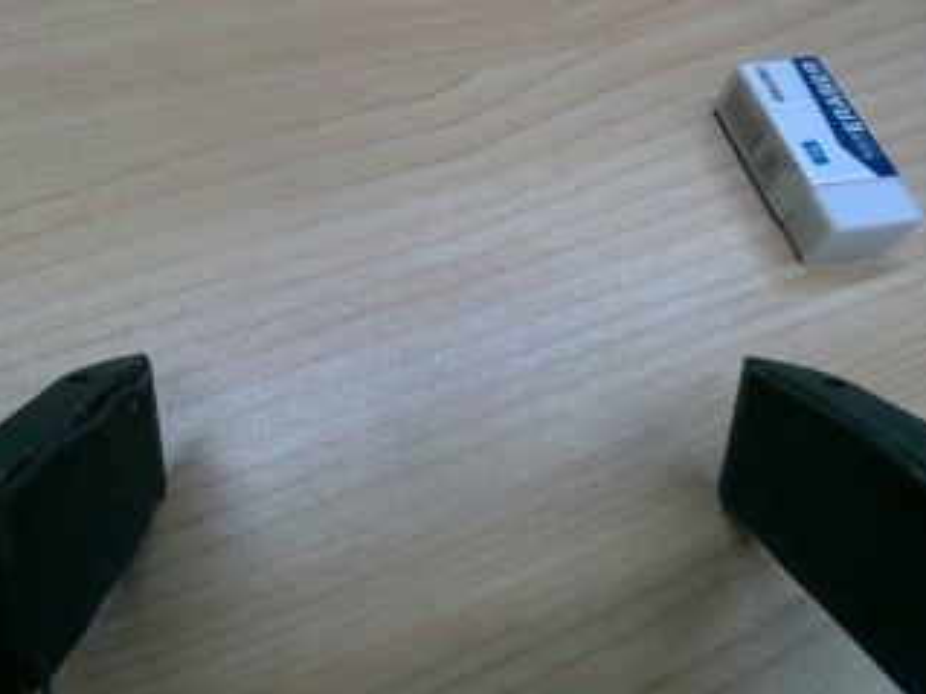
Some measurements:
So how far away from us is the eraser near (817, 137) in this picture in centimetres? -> About 11.7 cm
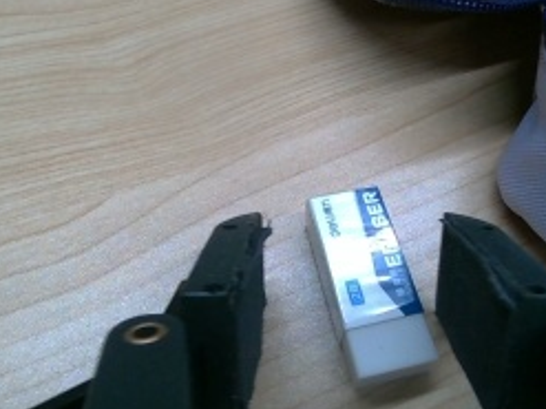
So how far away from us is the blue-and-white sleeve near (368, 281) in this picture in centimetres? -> About 10.2 cm
